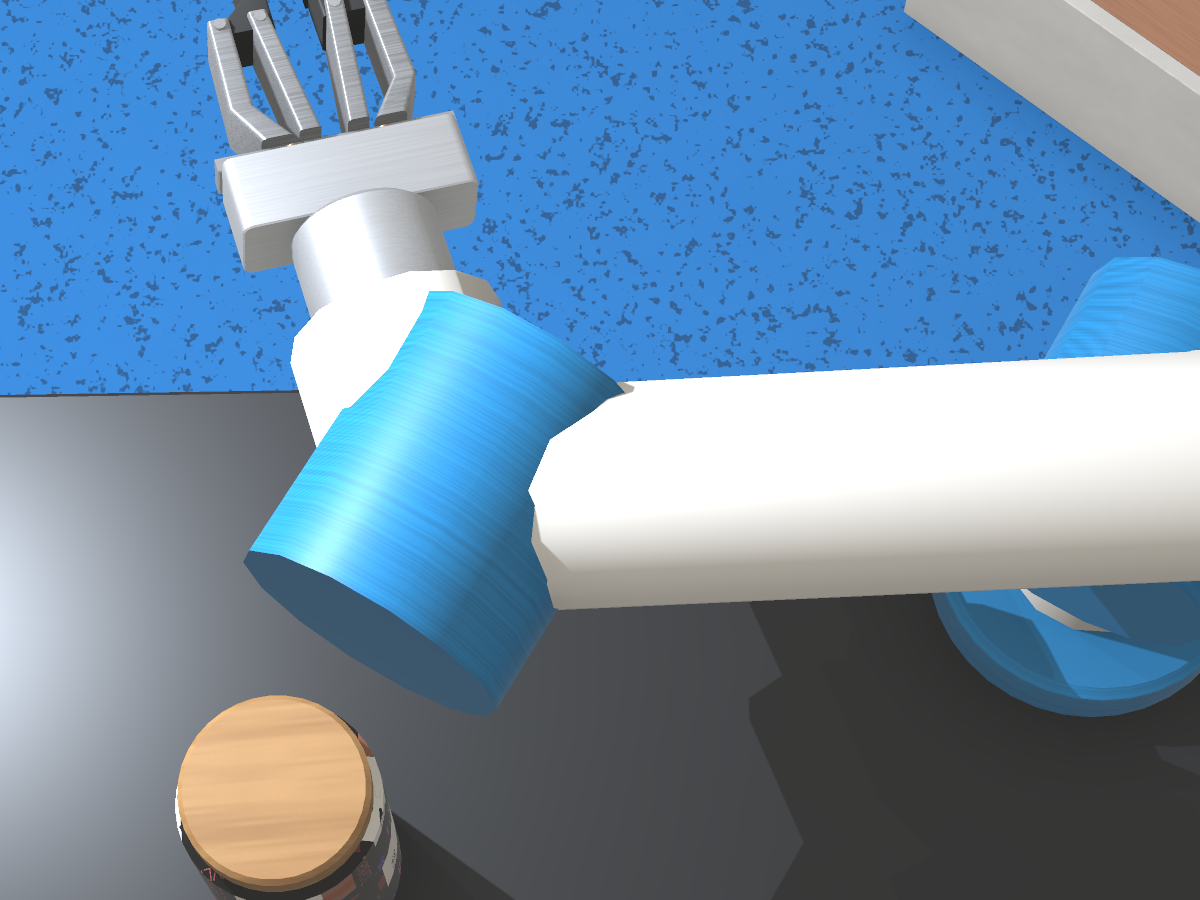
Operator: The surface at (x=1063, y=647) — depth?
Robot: approx. 1.17 m
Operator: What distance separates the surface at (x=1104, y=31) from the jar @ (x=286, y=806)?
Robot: approx. 1.11 m
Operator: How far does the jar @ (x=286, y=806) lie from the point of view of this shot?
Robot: approx. 1.04 m
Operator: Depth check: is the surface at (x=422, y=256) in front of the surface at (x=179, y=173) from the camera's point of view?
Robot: yes
